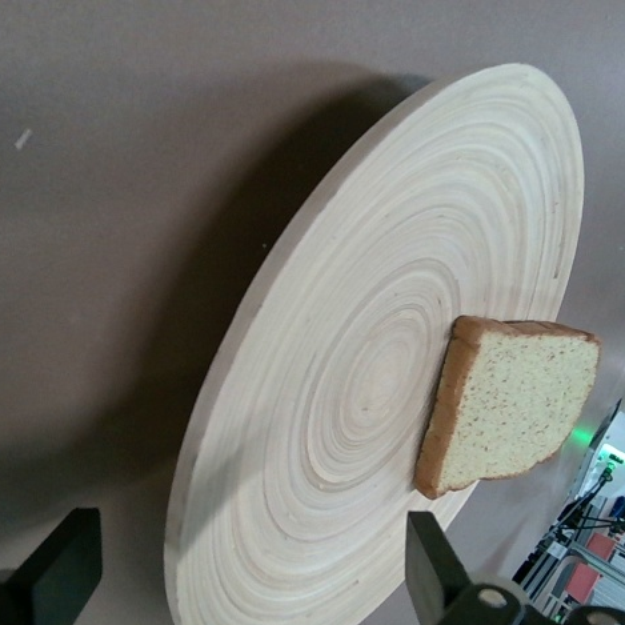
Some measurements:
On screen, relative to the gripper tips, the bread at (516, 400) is higher.
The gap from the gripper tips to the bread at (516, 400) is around 8.8 in.
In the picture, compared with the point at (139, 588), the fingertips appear higher.
